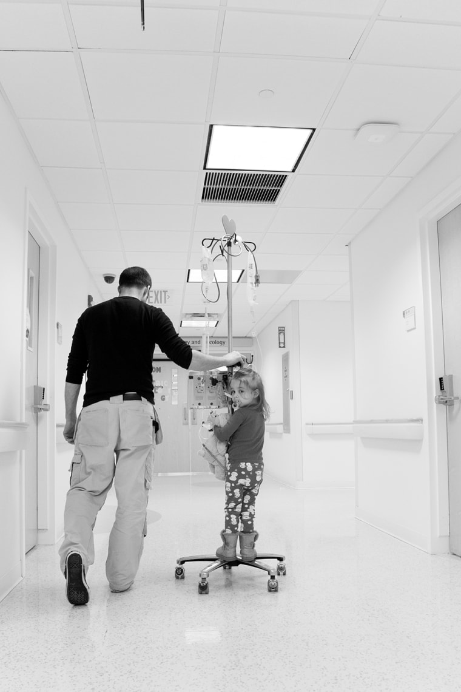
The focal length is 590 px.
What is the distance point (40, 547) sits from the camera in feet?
13.4

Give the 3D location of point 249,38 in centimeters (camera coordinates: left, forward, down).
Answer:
(-8, 265, -137)

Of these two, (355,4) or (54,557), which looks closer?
(355,4)

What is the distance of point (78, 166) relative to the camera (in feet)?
12.9

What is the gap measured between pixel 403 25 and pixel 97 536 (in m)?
3.75

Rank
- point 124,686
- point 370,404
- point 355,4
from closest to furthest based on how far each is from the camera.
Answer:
point 124,686, point 355,4, point 370,404

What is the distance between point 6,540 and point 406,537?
2664 millimetres

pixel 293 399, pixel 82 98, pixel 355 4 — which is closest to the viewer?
pixel 355 4

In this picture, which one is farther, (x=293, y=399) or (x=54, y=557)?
(x=293, y=399)

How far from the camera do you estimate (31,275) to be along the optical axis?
13.3ft

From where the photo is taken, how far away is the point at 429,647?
208 centimetres

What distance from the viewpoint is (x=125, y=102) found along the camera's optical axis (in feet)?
10.4

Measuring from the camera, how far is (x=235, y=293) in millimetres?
7609

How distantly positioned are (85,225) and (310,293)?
3.56 metres

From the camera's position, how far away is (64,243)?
500 centimetres

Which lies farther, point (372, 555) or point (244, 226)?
point (244, 226)

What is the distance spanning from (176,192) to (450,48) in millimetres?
2212

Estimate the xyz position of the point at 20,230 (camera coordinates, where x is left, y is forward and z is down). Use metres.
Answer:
(1.17, 3.31, -0.64)

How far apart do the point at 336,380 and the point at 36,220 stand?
5.24 meters

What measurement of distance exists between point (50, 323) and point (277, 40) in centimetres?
256

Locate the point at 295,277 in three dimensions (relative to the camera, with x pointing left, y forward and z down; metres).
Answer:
(-0.76, 6.88, -0.80)

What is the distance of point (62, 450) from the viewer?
478cm

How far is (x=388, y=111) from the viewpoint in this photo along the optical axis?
329 centimetres
